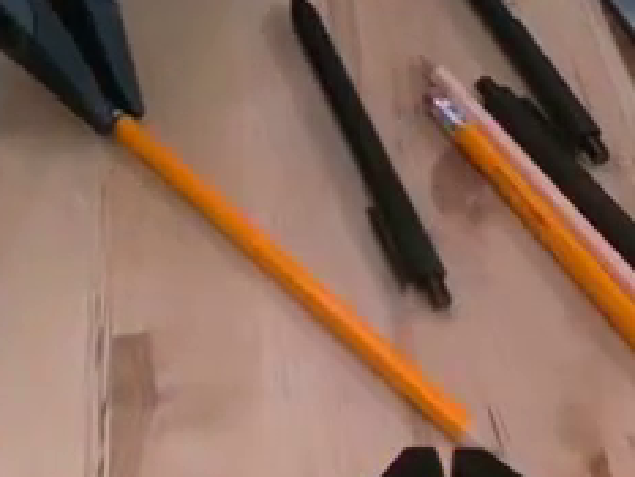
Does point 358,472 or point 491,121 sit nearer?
point 358,472

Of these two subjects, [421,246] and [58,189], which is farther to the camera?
[58,189]

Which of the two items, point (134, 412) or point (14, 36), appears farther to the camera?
point (14, 36)

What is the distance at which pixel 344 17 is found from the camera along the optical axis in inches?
12.66

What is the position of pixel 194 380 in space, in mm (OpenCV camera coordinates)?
(-33, 39, 244)

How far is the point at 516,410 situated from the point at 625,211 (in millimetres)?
76

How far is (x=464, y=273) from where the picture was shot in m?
0.254

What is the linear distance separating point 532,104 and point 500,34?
0.032 meters

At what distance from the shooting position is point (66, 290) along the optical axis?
0.268 m

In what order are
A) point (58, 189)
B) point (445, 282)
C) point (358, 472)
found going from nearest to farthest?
point (358, 472)
point (445, 282)
point (58, 189)

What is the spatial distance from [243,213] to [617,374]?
0.393 ft

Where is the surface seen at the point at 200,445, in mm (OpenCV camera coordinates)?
(-31, 55, 232)

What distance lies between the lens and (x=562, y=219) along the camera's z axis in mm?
258

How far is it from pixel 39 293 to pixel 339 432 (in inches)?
4.03

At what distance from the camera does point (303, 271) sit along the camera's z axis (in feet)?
0.840

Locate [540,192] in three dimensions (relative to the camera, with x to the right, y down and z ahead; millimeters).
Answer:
(67, -13, 265)

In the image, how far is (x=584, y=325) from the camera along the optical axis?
0.786 ft

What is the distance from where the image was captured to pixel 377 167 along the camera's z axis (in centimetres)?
27.4

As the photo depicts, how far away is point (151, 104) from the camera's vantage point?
1.014ft

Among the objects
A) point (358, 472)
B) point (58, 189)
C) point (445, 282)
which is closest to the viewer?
point (358, 472)

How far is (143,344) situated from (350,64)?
12.1 centimetres

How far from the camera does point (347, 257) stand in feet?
0.857

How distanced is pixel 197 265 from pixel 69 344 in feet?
0.141
